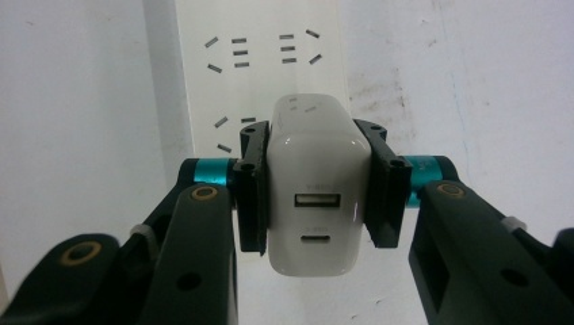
The spot at pixel column 446, row 33 appears at a camera distance of 195mm.
The distance between the camera and the spot at pixel column 199, row 167 comes out to 88mm.
From the camera's viewpoint, the farther of the spot at pixel column 287, row 266 and the spot at pixel column 494, row 136 is the spot at pixel column 494, row 136.
Of the pair the spot at pixel column 474, row 87 and the spot at pixel column 206, row 144, the one farther out is the spot at pixel column 474, row 87.
In camera coordinates, the spot at pixel column 458, row 72 has a depth of 196mm.
